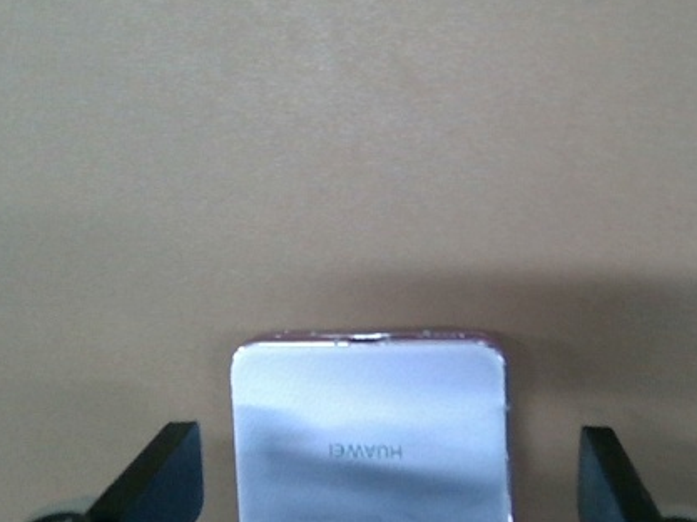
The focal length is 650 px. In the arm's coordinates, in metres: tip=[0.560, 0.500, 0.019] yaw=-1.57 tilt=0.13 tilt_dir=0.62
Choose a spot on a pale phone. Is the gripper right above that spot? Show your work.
Pale phone: pixel (370, 467)
Where the gripper would land: (400, 431)
Error right in the picture ≈ -0.009 m
Error up in the picture ≈ -0.010 m
Picture right, in the arm's axes = (cos(yaw), sin(yaw)) = (cos(-1.57), sin(-1.57)) = (0.001, -1.000)
Picture up, in the arm's axes = (-sin(yaw), cos(yaw)) = (1.000, 0.001)
Move = error right · picture right + error up · picture up = -0.009 · (0.001, -1.000) + (-0.010) · (1.000, 0.001) = (-0.010, 0.009) m
Goal = tip + move = (0.560, 0.500) + (-0.010, 0.009) = (0.550, 0.509) m
Distance to move = √((-0.010)² + 0.009²) = 0.013 m
Lined up (within 0.02 m)? 0.013 < 0.02, so yes
